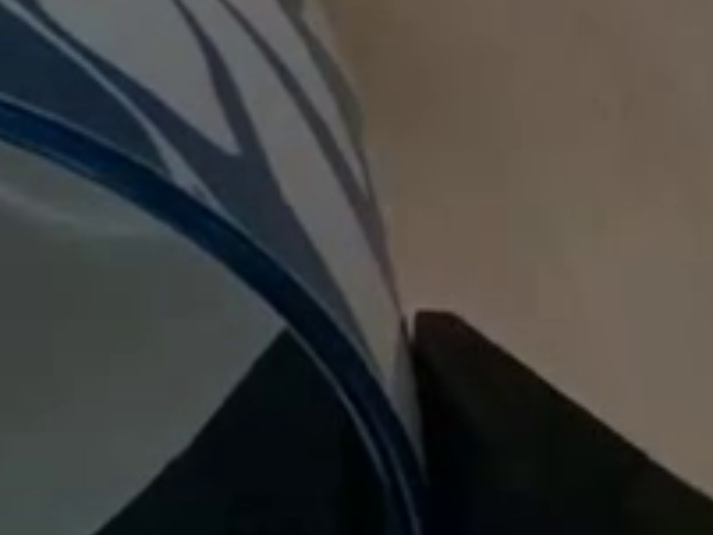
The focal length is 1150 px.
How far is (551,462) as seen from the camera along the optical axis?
77 mm

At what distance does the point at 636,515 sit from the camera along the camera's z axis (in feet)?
0.23

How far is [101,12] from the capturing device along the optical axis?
105 millimetres

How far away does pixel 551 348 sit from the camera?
19.8cm

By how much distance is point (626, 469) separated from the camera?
0.249ft

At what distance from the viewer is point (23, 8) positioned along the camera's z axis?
0.318 ft

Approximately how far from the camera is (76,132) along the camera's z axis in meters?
0.08
